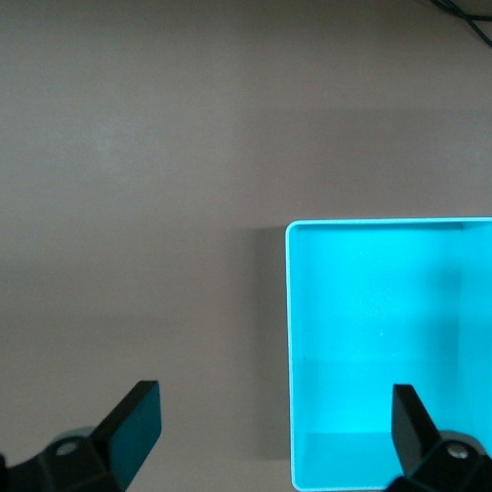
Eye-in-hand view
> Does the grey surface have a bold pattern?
No, the grey surface looks plain, with only soft shadows and faint reflections.
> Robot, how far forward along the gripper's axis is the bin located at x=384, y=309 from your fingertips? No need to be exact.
14 in in the pointing direction.
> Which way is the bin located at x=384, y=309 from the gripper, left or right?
Pretty sure it's right.
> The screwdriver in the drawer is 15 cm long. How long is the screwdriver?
15 cm
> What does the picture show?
An empty bright blue bin sits on a plain grey surface, with two black gripper fingers at the bottom and a bit of black cable in the top right corner.
